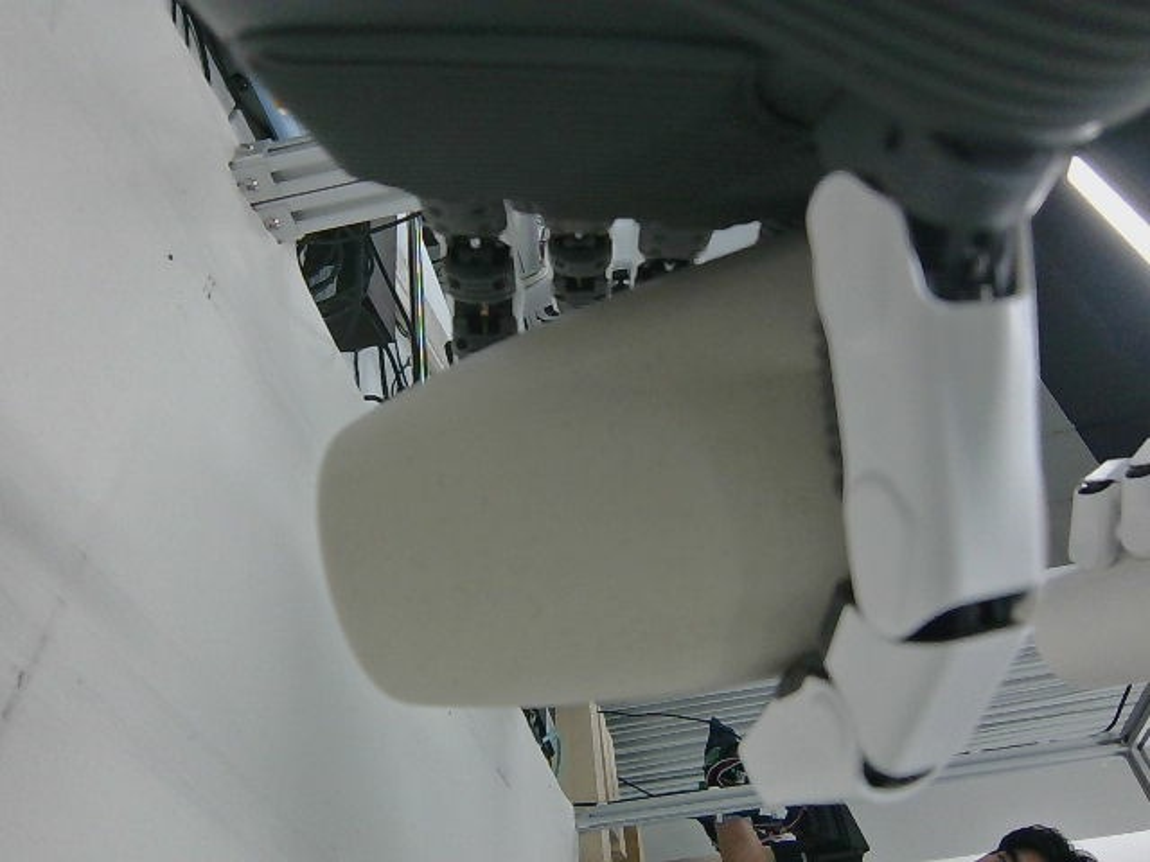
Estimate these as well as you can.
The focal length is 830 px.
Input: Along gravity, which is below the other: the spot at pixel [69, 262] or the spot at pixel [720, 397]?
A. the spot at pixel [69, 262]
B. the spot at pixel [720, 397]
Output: A.
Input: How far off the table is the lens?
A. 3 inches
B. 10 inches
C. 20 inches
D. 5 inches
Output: B.
